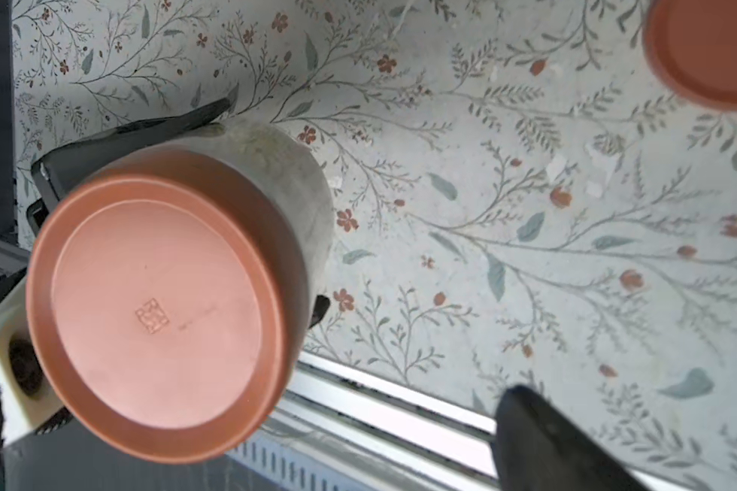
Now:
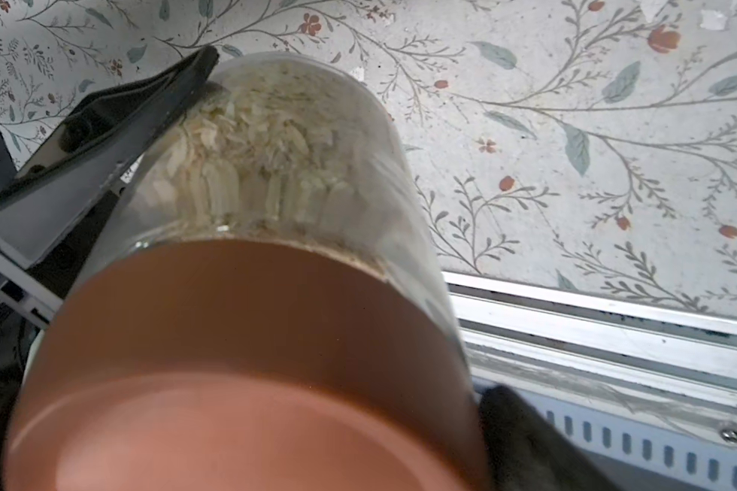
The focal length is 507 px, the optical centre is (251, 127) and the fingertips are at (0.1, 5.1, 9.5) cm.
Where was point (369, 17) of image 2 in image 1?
[353, 138]
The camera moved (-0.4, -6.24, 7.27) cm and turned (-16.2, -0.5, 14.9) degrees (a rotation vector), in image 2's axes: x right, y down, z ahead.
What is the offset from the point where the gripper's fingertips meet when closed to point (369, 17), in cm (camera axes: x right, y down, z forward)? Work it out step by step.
In image 1: (353, 138)
Lens distortion: small, but non-square pixels can throw off triangulation
Depth: about 32.3 cm
Right of the camera: about 7.5 cm
Down from the camera: about -6.5 cm
Offset = (right, down, depth) - fingertips = (7.5, -6.5, 32.3) - (0.1, 5.1, 9.5) = (7.4, -11.6, 22.8) cm
Between the fingers? no
